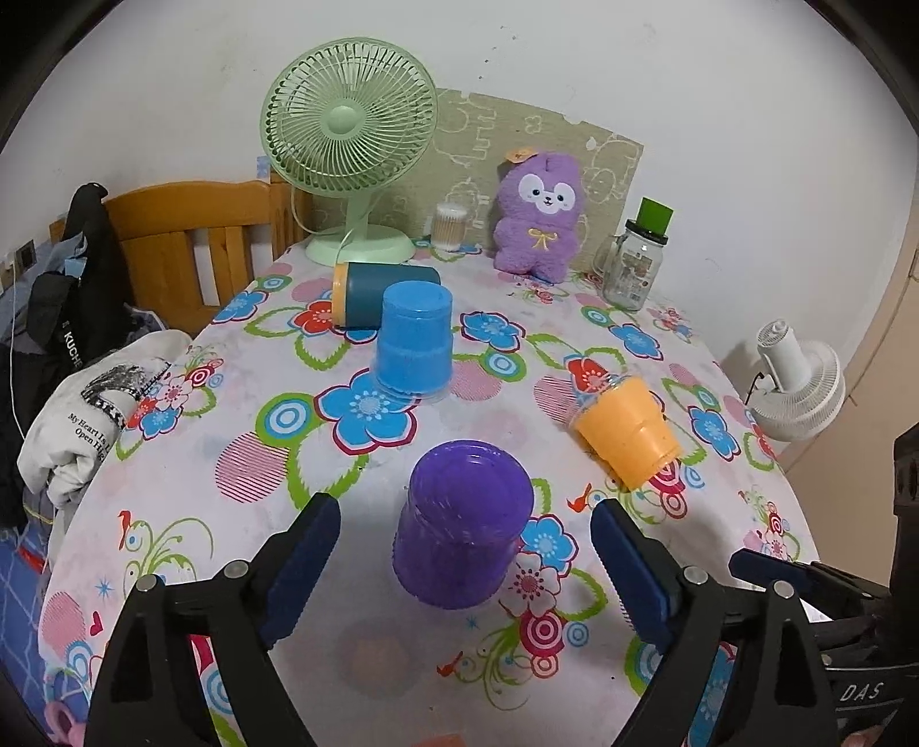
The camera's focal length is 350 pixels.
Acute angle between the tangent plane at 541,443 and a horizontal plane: 0 degrees
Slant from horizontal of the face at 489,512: 6 degrees
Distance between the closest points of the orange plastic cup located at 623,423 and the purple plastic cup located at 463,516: 5 inches
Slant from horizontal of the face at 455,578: 83 degrees
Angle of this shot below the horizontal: 38 degrees
